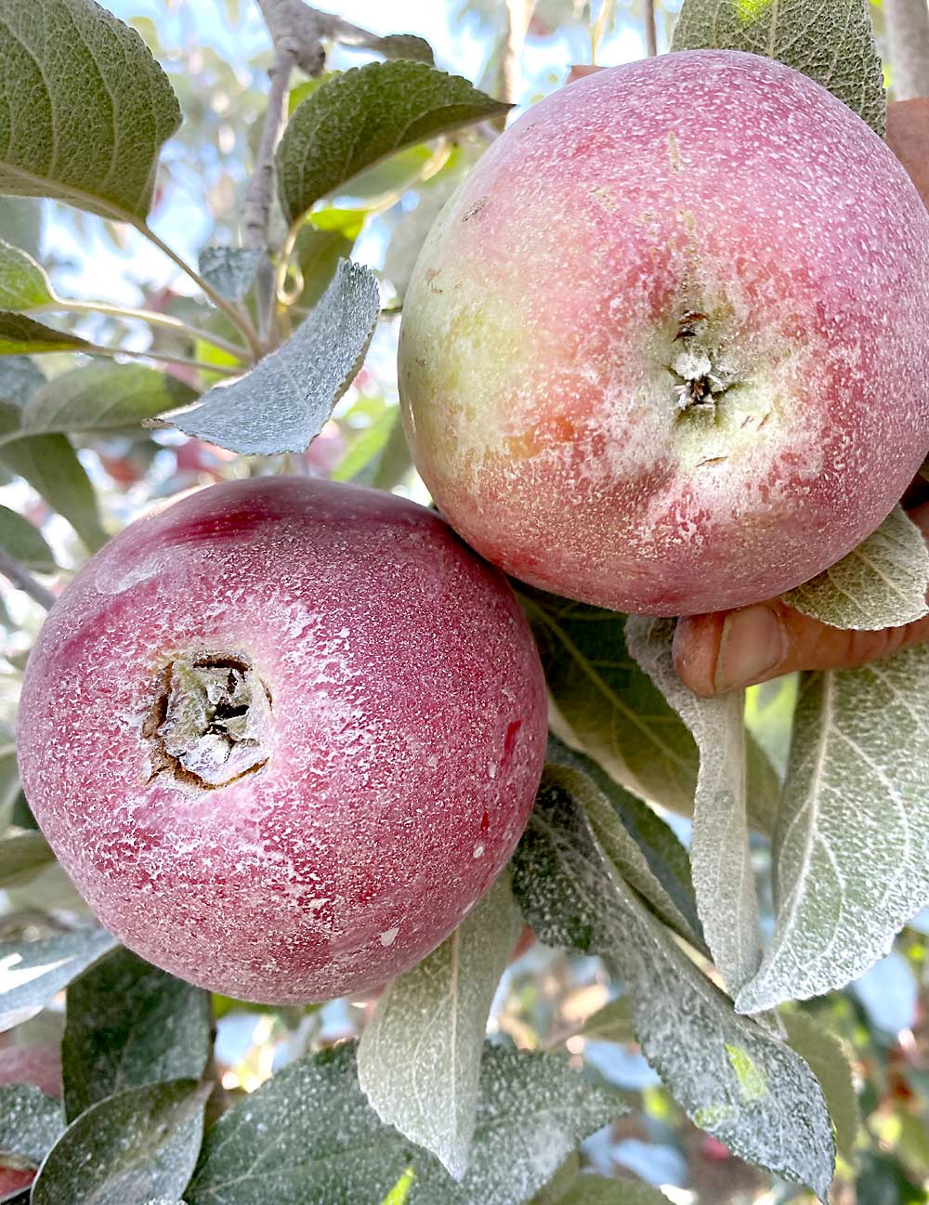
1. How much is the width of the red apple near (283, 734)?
Approx. 7.5 centimetres.
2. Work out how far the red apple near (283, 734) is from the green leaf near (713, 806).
Approx. 7.6 centimetres.
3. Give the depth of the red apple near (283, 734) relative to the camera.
Approx. 21.0 centimetres.
